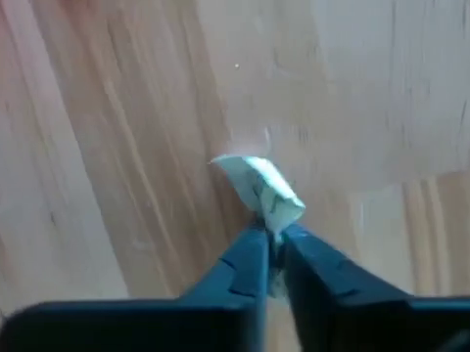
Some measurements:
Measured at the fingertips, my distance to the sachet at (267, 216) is 0.008 metres.
